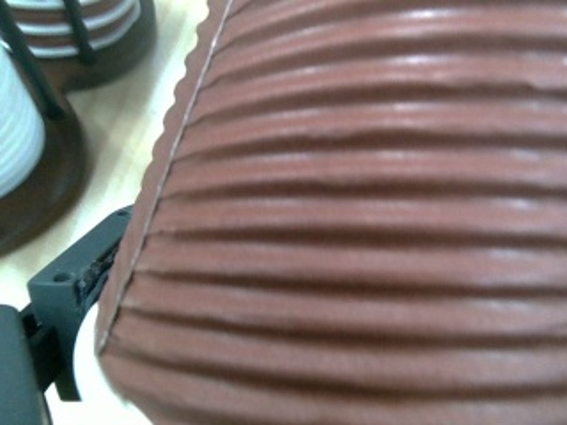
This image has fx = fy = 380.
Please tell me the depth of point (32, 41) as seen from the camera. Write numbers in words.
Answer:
nineteen centimetres
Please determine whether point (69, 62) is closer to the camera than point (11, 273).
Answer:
no
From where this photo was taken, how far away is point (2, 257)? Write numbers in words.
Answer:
seventeen centimetres
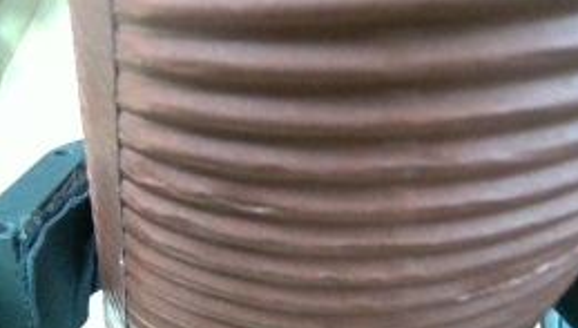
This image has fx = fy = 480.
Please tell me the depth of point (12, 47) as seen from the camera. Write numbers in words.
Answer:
nineteen centimetres
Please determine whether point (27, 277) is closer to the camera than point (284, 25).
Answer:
no
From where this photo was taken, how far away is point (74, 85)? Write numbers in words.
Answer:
nineteen centimetres
